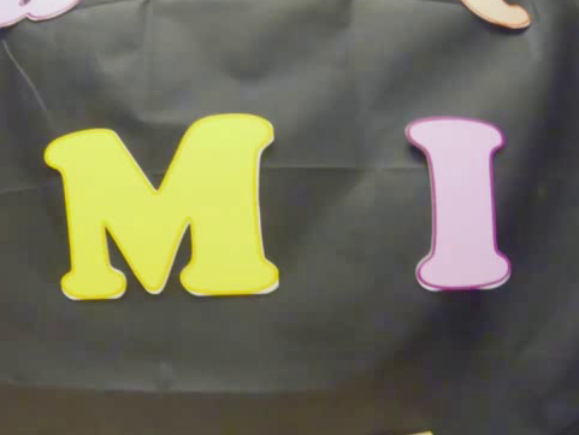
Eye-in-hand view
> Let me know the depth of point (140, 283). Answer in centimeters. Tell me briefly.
In this image, the depth of point (140, 283) is roughly 54.6 cm.
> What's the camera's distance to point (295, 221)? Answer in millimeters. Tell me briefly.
From where the picture was taken, point (295, 221) is about 566 mm away.
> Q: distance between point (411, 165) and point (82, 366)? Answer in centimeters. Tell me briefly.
The actual distance between point (411, 165) and point (82, 366) is close to 64.3 cm.
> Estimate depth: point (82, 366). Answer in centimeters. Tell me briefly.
From the viewpoint of this photo, point (82, 366) is 52.9 cm away.
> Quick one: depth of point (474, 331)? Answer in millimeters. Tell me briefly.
From the viewpoint of this photo, point (474, 331) is 588 mm away.
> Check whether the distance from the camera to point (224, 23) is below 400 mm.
No
